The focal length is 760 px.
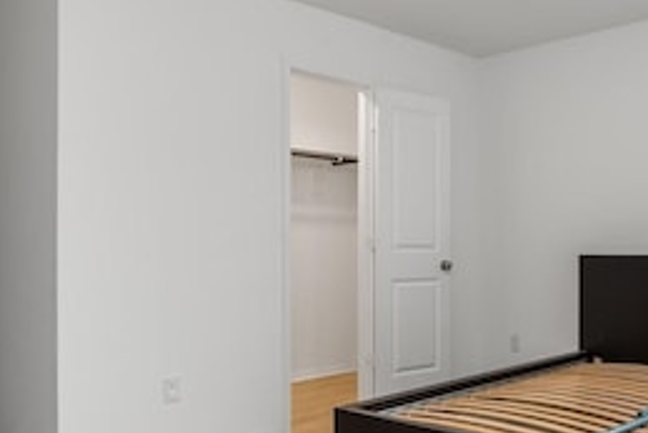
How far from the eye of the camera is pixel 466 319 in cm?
495

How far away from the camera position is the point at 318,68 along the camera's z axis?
4.18 metres

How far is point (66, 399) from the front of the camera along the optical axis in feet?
10.6

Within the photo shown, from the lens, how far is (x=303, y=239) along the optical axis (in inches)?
224

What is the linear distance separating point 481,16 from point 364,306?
178 centimetres

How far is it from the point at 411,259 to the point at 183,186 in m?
1.60

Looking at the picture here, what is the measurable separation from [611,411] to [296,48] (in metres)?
2.41

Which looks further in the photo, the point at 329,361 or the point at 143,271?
the point at 329,361

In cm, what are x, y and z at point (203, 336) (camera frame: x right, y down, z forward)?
(-53, 56, 365)

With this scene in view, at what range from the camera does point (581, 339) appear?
4.18 metres

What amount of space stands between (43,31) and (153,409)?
5.42ft

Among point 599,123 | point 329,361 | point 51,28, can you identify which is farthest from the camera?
point 329,361

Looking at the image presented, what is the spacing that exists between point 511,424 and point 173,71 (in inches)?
84.3

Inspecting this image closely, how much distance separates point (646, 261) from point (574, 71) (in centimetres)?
131

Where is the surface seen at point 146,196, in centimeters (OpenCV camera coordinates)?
(-74, -8, 350)

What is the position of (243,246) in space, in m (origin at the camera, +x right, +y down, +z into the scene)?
(-0.36, 0.15, 3.81)

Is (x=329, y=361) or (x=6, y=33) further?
(x=329, y=361)

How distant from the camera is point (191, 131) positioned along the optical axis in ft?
12.0

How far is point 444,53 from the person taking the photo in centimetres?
488

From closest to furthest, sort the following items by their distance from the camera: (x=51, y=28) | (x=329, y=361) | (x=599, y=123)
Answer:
(x=51, y=28) → (x=599, y=123) → (x=329, y=361)

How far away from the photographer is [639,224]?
13.4 feet

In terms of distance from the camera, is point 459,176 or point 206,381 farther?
point 459,176

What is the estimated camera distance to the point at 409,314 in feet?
15.1
